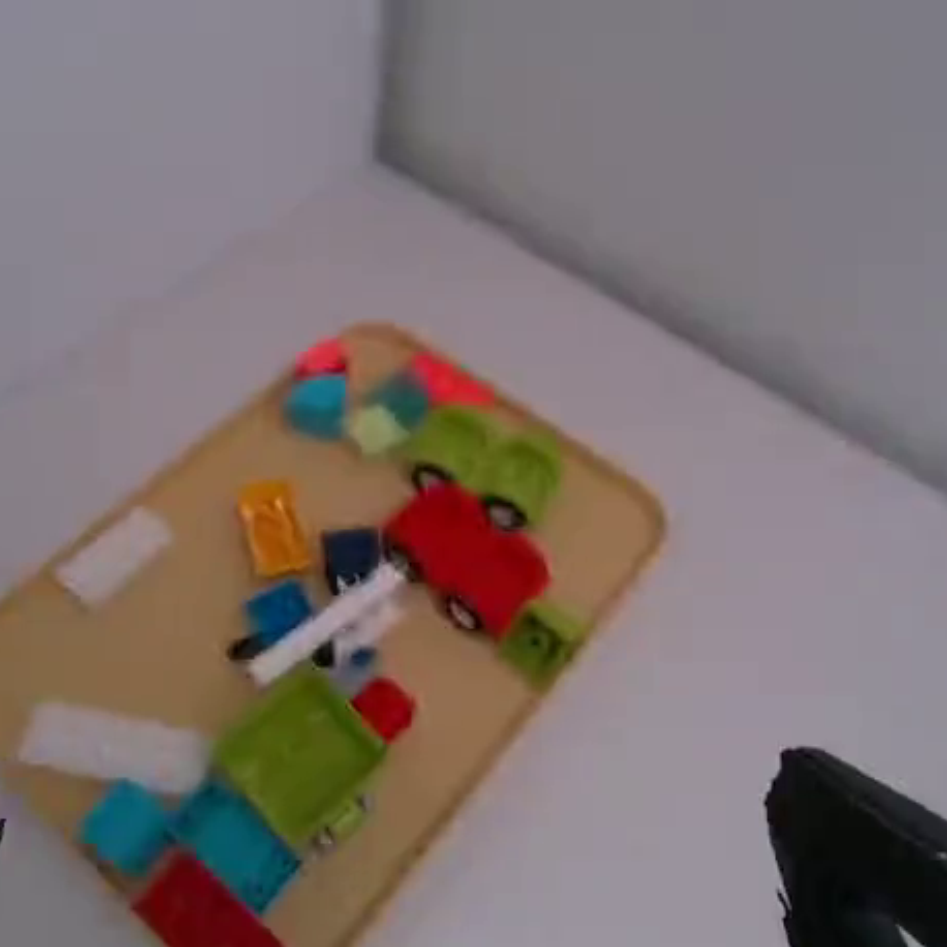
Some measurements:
the orange block at column 271, row 530 distance along gripper axis: 0.350 m.
fingertip-to-white bar at column 327, row 627 lateral offset: Left by 0.028 m.
fingertip advance needed to reach the white bar at column 327, row 627: 0.281 m.
